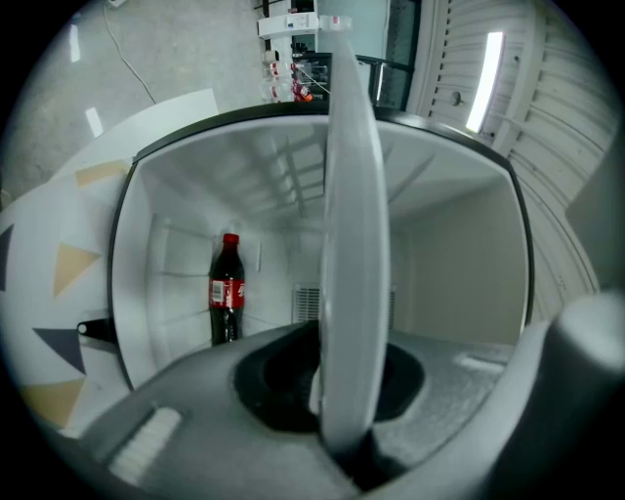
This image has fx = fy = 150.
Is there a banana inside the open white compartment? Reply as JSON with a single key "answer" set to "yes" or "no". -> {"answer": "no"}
Where along the depth axis is the spot at (239, 312), counting from the camera? (Unit: inches) -> Depth: 9.5 inches.
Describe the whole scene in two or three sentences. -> A gripper with a long pale finger reaches towards an open white compartment with a dark rim, which looks like the inside of a small fridge. A bottle of dark drink with a red cap and red label is inside, on the left. Around it are a grey floor, a white surface with tan and dark triangles, and a ribbed wall or ceiling with a bright strip light.
Next: the spot at (224, 163) or the spot at (270, 280), which is closer to the camera? -> The spot at (224, 163) is the nearer one.
Tell me the distance from the viewpoint to the spot at (394, 309). (Unit: inches) -> 11.3 inches, roughly.
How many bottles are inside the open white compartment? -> There is one bottle inside it.
Depth estimate for the cola bottle located at (226, 288), please. (Unit: inches) -> It's about 8.8 inches away.
